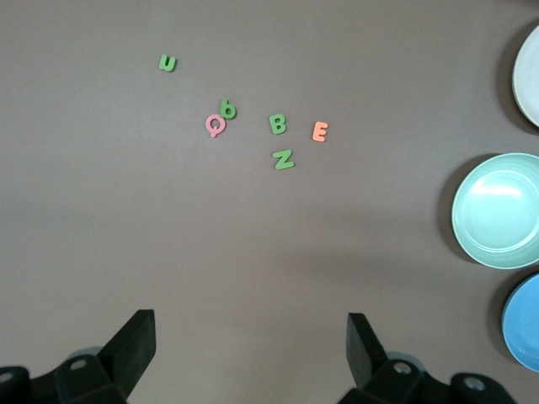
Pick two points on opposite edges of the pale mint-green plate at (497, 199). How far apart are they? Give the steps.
True size ~ 18.8 cm
Edges: (495, 156), (495, 267)
Size in pixels = 267 - 156 = 111 px
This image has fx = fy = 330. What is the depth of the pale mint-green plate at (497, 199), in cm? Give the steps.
Distance = focal length * true size / size in pixels = 330 * 18.8 / 111 = 55.9 cm
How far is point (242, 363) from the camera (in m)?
0.61
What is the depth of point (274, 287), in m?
0.59
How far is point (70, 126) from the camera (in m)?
0.57
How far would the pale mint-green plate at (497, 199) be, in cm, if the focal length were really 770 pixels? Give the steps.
Distance = focal length * true size / size in pixels = 770 * 18.8 / 111 = 130.4 cm
